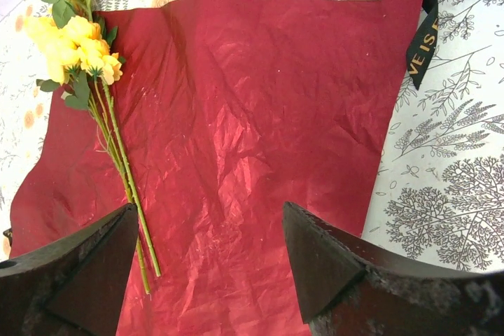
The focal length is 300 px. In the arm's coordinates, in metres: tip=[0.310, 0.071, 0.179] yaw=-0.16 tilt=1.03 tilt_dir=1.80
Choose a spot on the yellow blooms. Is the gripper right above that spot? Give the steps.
Yellow blooms: pixel (76, 42)
Going straight down, the gripper lands at: (305, 196)
Offset right in the picture ≈ -0.285 m
Offset up in the picture ≈ 0.203 m
Picture right, in the arm's axes = (cos(yaw), sin(yaw)) = (cos(-0.16), sin(-0.16)) = (0.987, -0.159)
Picture up, in the arm's axes = (-sin(yaw), cos(yaw)) = (0.159, 0.987)
Move = offset right · picture right + offset up · picture up = -0.285 · (0.987, -0.159) + 0.203 · (0.159, 0.987) = (-0.249, 0.246) m
New position = tip + move = (0.310, 0.071) + (-0.249, 0.246) = (0.061, 0.317) m
Length of the move = √((-0.249)² + 0.246²) = 0.350 m
Lined up (within 0.02 m)? 0.350 ≥ 0.02, so no
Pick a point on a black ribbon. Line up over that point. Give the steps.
Black ribbon: pixel (425, 42)
Going straight down, the gripper lands at: (305, 196)
Offset right in the picture ≈ 0.098 m
Offset up in the picture ≈ 0.122 m
Picture right, in the arm's axes = (cos(yaw), sin(yaw)) = (cos(-0.16), sin(-0.16)) = (0.987, -0.159)
Picture up, in the arm's axes = (-sin(yaw), cos(yaw)) = (0.159, 0.987)
Move = offset right · picture right + offset up · picture up = 0.098 · (0.987, -0.159) + 0.122 · (0.159, 0.987) = (0.116, 0.105) m
New position = tip + move = (0.310, 0.071) + (0.116, 0.105) = (0.426, 0.176) m
Length of the move = √(0.116² + 0.105²) = 0.156 m
Lined up before moving (within 0.02 m)? 0.156 ≥ 0.02, so no
